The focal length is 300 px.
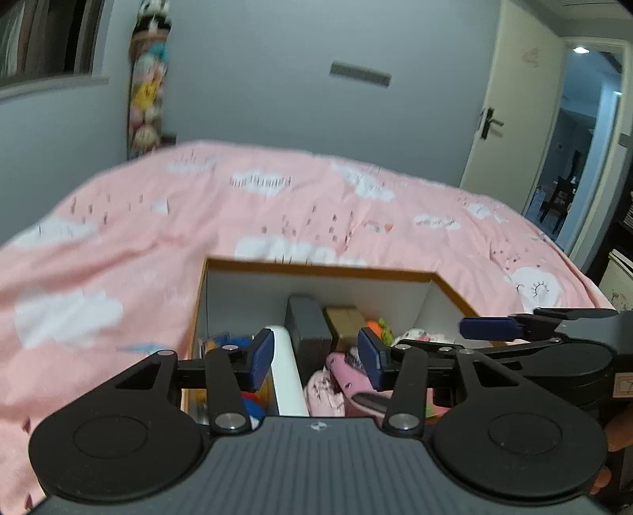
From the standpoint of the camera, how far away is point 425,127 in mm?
1928

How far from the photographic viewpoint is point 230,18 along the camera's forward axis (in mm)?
1466

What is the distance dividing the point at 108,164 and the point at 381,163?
6.495 feet

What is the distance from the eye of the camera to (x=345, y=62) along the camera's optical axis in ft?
5.612

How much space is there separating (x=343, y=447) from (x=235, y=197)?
2.269 ft

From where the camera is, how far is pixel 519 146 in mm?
1887

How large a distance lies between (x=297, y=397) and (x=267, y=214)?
0.487 m

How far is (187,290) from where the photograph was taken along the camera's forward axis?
342 millimetres

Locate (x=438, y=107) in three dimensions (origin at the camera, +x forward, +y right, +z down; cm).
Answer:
(183.8, 89.9, -116.6)

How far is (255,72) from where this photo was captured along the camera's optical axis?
1719 mm

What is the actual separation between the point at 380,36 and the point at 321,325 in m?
2.161

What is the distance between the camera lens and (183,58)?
1.586 meters

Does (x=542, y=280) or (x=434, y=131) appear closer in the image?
(x=542, y=280)

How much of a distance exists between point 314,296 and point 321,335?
0.071m

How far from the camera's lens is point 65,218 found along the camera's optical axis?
1.406 ft

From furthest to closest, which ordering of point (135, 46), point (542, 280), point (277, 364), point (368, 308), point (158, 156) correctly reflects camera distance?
point (135, 46)
point (158, 156)
point (542, 280)
point (368, 308)
point (277, 364)

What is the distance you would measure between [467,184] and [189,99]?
2.221 m

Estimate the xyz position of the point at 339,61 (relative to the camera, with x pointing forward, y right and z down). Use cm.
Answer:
(170.9, 15.2, -141.9)

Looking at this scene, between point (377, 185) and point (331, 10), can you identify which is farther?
point (331, 10)

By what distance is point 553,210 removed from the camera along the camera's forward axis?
354.6 cm

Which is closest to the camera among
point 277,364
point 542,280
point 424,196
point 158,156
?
point 277,364

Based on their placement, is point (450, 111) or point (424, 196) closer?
point (424, 196)

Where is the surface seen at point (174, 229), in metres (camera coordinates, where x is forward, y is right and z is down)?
(0.490, -0.260, -0.065)
